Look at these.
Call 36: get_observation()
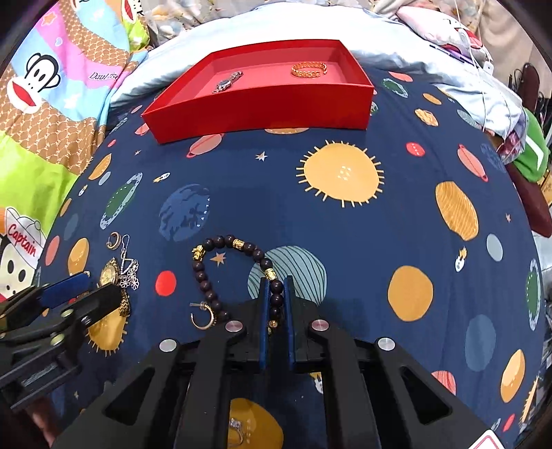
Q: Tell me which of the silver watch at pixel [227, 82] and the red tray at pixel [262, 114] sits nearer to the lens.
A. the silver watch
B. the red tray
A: B
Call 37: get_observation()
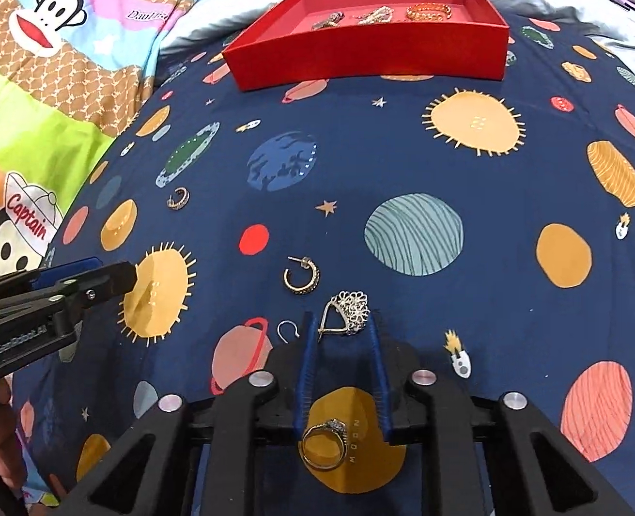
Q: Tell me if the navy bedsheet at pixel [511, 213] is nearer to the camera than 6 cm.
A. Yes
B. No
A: B
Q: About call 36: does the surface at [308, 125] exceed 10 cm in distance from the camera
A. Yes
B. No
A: A
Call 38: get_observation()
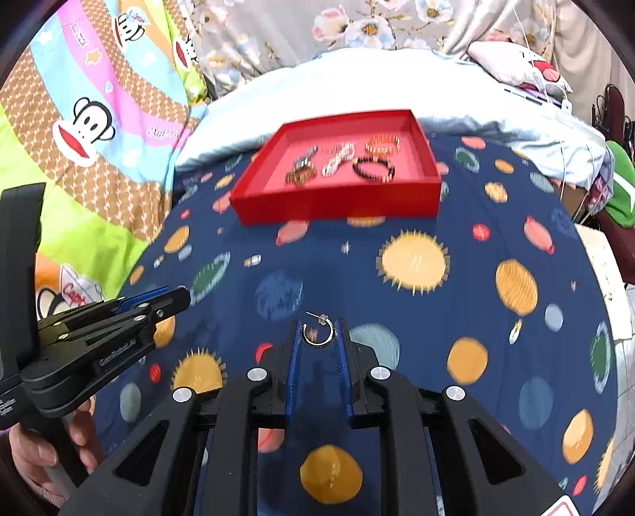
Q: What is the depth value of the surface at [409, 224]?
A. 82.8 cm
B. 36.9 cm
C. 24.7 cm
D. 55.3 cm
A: C
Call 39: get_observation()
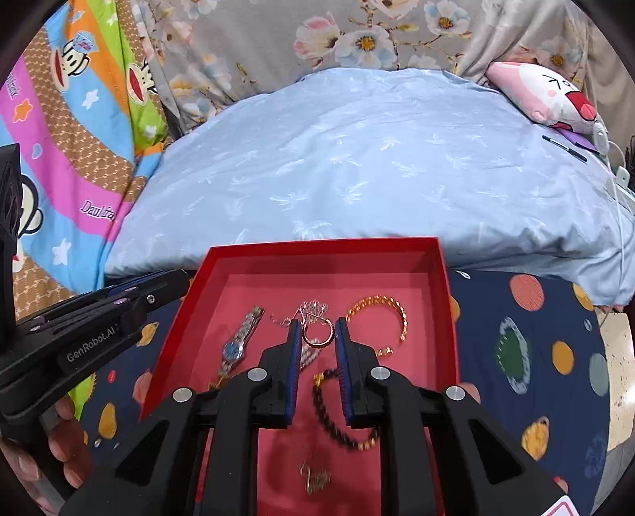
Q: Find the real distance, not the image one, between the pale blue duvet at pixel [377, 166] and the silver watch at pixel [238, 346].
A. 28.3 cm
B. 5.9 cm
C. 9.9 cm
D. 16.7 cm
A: A
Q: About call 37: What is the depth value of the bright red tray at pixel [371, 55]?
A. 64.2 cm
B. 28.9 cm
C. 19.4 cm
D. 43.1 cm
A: C
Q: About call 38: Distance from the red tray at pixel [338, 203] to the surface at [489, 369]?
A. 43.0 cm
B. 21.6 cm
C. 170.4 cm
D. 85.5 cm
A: B
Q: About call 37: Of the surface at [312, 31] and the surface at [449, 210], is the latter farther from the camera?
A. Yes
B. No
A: B
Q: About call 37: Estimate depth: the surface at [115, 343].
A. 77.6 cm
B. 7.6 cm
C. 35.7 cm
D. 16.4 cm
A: D
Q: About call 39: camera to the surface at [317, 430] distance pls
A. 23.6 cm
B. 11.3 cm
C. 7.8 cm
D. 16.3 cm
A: D
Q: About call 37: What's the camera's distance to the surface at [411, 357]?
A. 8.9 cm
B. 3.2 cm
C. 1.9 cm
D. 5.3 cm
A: A
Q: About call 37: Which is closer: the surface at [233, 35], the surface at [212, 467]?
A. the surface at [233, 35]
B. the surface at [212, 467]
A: B
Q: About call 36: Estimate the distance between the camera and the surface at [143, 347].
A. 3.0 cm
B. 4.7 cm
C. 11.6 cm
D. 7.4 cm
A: C
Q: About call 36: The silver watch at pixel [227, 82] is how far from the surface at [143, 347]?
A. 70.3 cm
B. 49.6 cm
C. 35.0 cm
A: C
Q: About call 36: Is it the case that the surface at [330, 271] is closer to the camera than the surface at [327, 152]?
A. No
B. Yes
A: B
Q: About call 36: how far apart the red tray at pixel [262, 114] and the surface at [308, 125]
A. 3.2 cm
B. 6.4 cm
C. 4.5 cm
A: C
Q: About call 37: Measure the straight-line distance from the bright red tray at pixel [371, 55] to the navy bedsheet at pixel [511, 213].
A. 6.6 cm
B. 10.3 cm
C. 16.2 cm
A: C
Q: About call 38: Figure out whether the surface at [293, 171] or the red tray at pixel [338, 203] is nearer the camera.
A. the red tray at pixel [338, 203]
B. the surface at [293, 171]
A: A
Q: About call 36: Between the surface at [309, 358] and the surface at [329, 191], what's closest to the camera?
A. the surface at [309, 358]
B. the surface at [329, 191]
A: A
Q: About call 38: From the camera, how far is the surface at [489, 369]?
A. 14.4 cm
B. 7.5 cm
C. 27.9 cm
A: A
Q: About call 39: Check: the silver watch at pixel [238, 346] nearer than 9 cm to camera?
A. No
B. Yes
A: A
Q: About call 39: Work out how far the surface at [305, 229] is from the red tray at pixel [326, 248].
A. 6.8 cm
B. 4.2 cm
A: B
